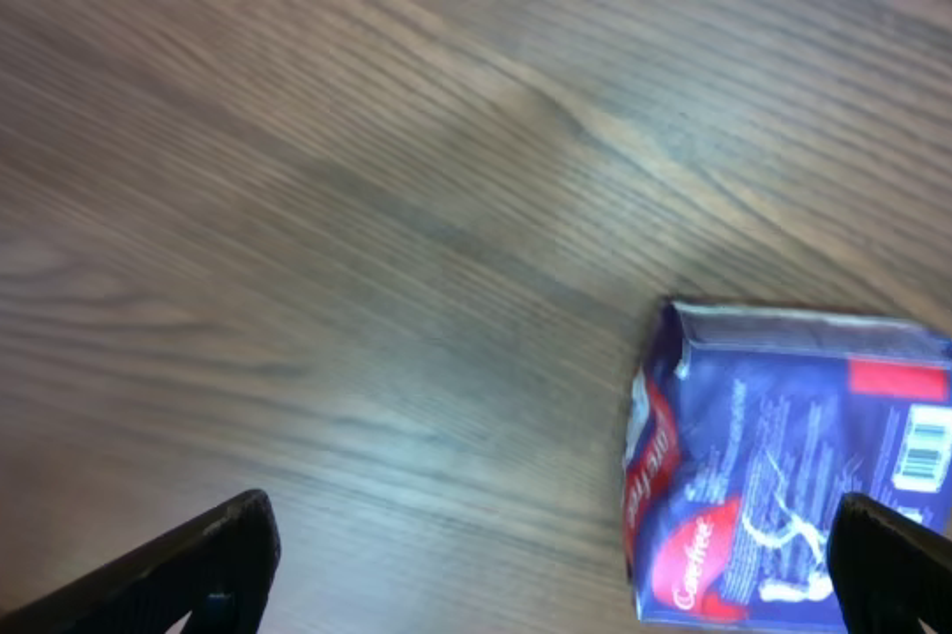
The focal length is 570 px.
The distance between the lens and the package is 8.2in.
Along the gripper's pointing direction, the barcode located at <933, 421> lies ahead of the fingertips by 4.0in.
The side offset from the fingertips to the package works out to 3.6in to the right.
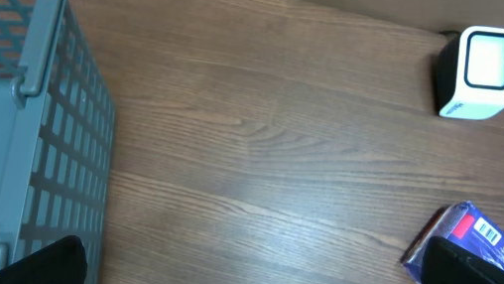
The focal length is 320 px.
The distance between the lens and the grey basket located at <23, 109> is 8.2in.
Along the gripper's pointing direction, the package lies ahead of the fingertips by 10.3in.
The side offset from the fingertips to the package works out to 11.1in to the right.
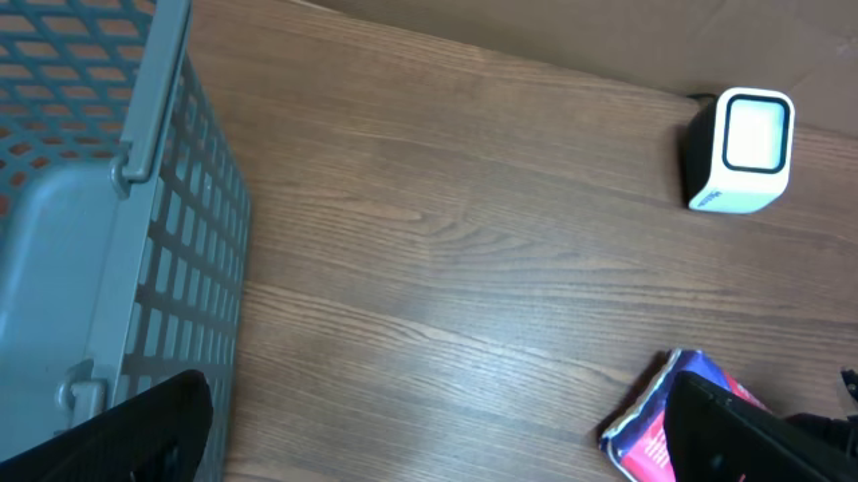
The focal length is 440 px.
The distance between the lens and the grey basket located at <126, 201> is 8.2in.
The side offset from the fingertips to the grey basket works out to 5.8in to the left.
